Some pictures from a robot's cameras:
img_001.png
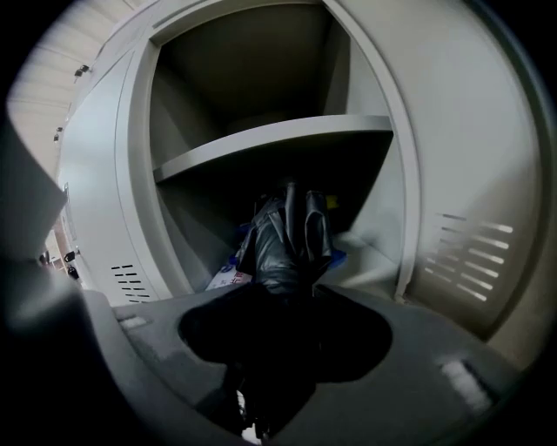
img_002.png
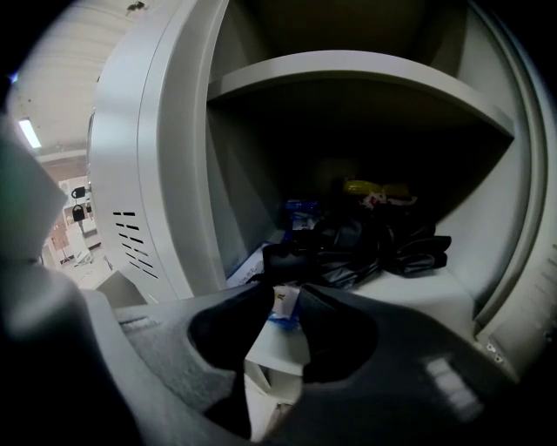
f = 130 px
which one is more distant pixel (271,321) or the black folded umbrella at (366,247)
black folded umbrella at (366,247)
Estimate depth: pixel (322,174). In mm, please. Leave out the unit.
401
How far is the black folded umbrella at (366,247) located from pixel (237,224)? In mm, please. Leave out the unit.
146
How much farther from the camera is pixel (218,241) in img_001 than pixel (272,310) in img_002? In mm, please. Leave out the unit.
178
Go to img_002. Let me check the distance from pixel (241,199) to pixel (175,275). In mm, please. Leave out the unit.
114
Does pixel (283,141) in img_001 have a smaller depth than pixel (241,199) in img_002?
Yes.
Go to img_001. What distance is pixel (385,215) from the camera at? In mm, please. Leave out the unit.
175
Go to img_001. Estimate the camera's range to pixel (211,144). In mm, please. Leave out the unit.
125
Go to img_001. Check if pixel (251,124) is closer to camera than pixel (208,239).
No.
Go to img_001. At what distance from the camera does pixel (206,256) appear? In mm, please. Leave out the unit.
224
